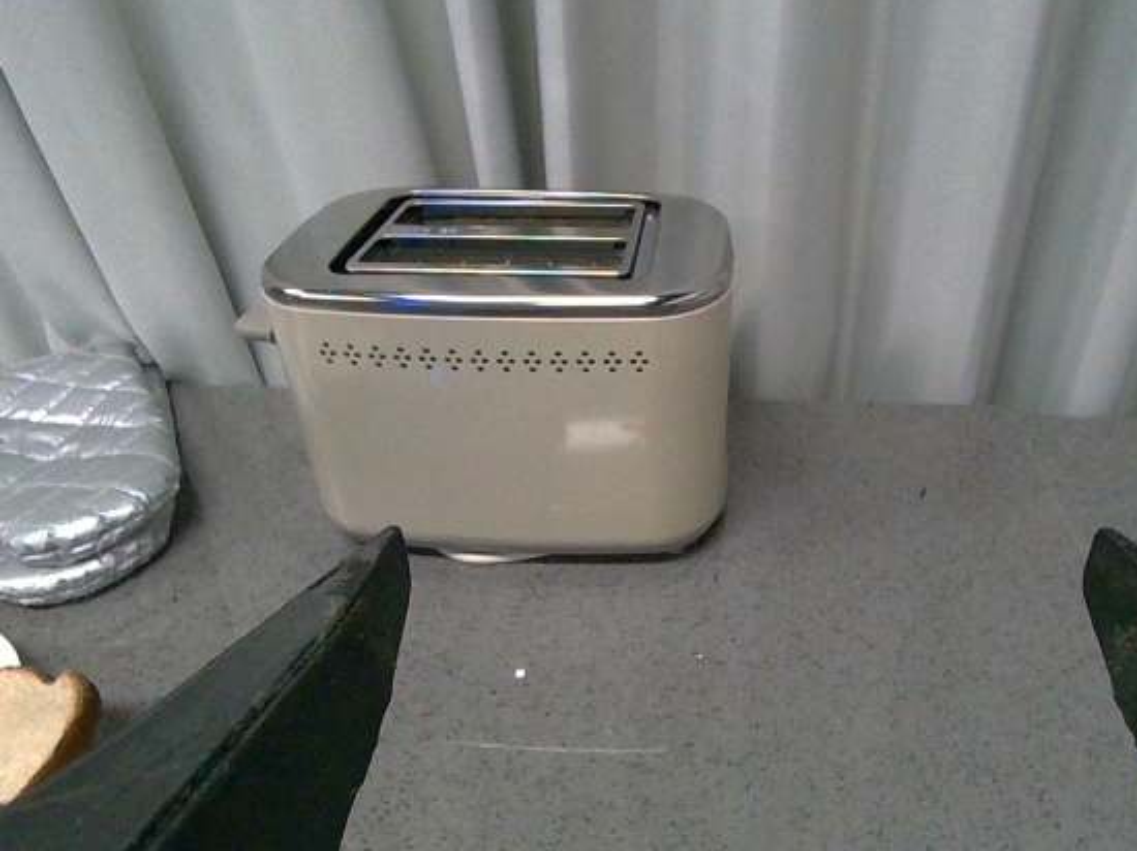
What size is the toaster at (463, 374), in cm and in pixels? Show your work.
Actual size ≈ 23.3 cm
Endpoints: (285, 371), (725, 380)
Size in the image = √((725 − 285)² + (380 − 371)²) = 440 px
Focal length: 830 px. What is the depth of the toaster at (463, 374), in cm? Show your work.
Distance = focal length × actual size / size in the image = 830 × 23.3 / 440 = 44.0 cm
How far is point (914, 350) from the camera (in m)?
0.641
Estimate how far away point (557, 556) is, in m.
0.496
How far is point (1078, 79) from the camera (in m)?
0.545
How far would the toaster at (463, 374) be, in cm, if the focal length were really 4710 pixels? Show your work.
Distance = focal length × actual size / size in the image = 4710 × 23.3 / 440 = 249.4 cm
